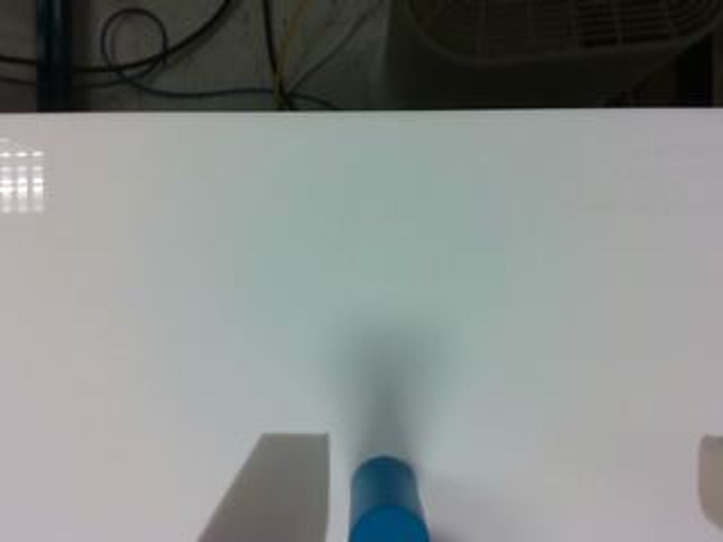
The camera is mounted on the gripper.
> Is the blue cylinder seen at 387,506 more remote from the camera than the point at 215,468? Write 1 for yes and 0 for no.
0
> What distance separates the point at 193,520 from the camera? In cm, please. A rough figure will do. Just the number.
30
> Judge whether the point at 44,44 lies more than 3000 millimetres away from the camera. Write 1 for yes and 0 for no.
0
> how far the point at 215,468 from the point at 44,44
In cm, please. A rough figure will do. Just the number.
117
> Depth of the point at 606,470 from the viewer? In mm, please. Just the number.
300
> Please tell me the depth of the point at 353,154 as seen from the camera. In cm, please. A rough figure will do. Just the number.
30
